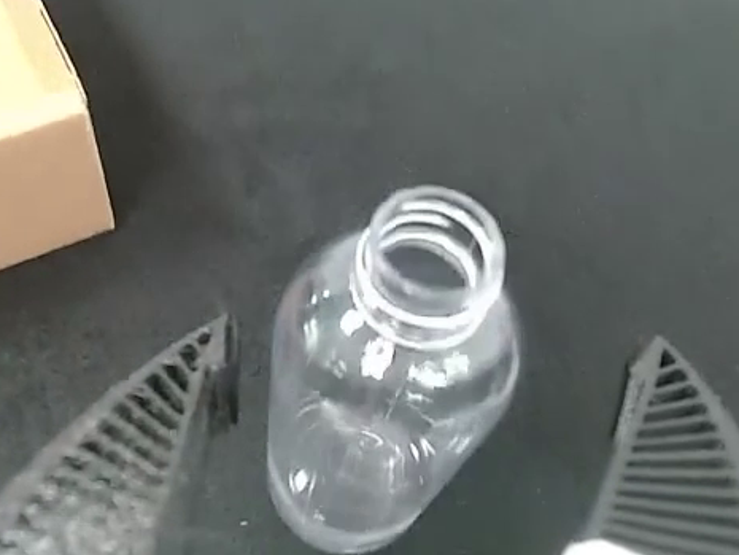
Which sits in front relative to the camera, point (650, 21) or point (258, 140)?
Point (258, 140).
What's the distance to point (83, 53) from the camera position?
0.248 metres.
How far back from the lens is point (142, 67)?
0.247 metres.
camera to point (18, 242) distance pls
0.195 metres.
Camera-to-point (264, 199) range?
0.225 metres.
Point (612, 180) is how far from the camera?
0.244 metres.
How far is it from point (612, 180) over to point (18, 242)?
0.186 metres.
